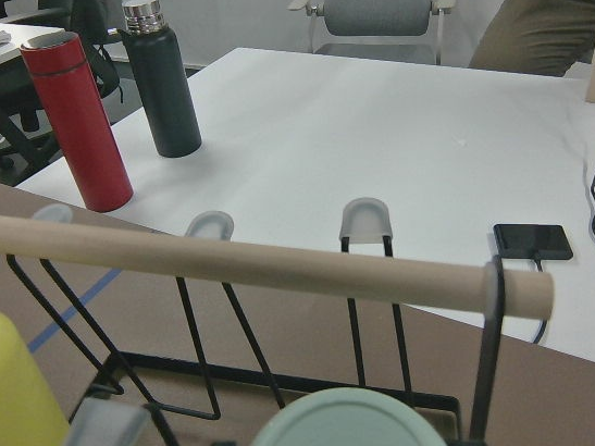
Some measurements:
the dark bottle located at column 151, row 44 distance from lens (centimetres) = 67.9
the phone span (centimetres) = 7.4
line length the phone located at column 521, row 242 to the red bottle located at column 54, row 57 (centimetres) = 54.6
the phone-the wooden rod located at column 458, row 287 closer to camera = wooden rod
